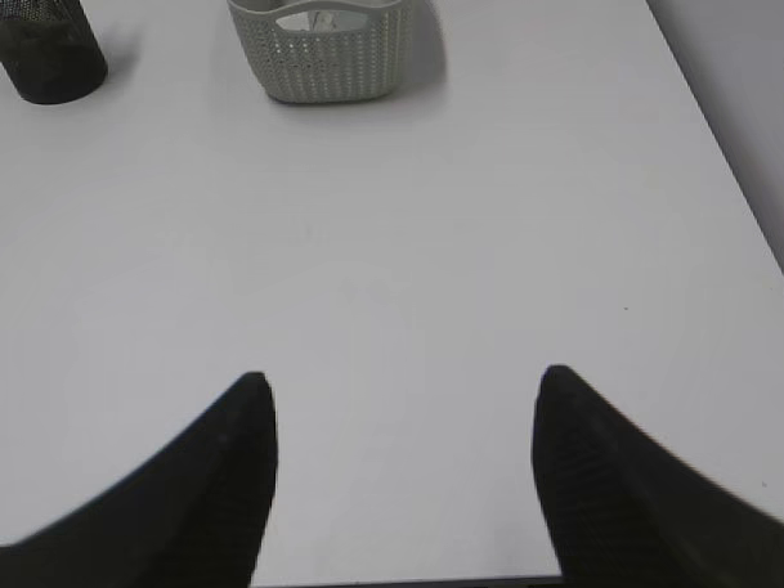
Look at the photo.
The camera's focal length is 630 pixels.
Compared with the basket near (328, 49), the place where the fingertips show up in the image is lower.
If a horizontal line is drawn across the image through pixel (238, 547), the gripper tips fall above it.
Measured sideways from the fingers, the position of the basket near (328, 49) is 5.3cm left.
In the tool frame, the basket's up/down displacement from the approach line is 3.6cm up.
